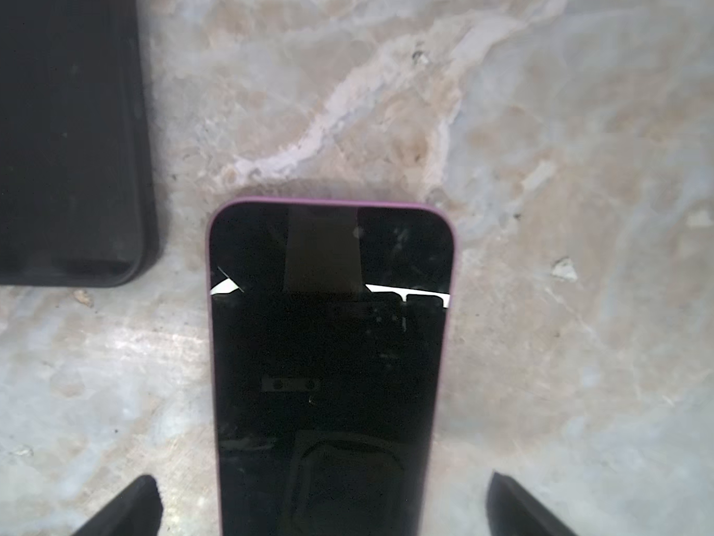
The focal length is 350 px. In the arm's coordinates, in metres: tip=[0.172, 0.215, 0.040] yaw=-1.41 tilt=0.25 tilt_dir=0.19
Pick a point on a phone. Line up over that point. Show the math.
Phone: at (332, 362)
Where the gripper would land: (321, 444)
Gap right in the picture ≈ 0.004 m
Gap up in the picture ≈ 0.028 m
Picture right, in the arm's axes = (cos(yaw), sin(yaw)) = (cos(-1.41), sin(-1.41)) = (0.160, -0.987)
Picture up, in the arm's axes = (-sin(yaw), cos(yaw)) = (0.987, 0.160)
Move = gap right × picture right + gap up × picture up = 0.004 × (0.160, -0.987) + 0.028 × (0.987, 0.160) = (0.028, 0.001) m
Target = tip + move = (0.172, 0.215) + (0.028, 0.001) = (0.200, 0.216) m
Length of the move = √(0.028² + 0.001²) = 0.028 m
Already lined up (within 0.02 m)? 0.028 ≥ 0.02, so no
